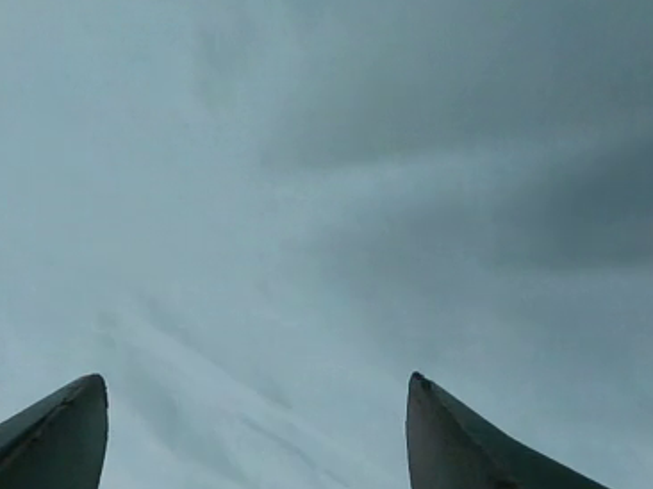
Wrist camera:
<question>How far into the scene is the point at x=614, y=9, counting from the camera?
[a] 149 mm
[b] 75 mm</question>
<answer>a</answer>
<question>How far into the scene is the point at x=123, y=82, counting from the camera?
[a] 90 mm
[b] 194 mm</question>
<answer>b</answer>
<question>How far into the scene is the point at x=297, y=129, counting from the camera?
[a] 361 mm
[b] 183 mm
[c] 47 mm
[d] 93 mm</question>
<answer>b</answer>
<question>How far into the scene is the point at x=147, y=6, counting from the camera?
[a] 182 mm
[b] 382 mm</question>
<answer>a</answer>
